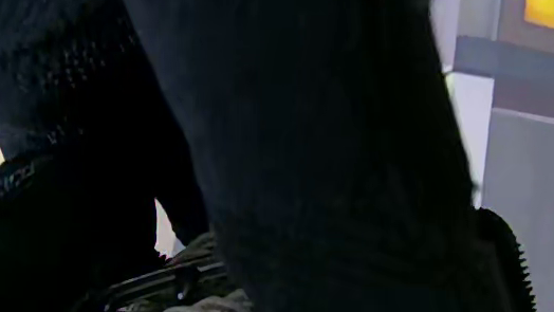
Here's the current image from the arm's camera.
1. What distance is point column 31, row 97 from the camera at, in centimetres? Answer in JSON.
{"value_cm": 8.4}
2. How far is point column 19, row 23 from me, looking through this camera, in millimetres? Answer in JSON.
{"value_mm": 79}
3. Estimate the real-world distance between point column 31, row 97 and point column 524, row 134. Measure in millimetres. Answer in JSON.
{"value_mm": 429}
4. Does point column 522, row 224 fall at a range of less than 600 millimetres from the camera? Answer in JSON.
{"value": true}
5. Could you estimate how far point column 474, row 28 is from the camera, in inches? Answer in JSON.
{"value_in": 18.5}
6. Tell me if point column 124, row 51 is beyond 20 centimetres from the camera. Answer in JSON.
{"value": false}
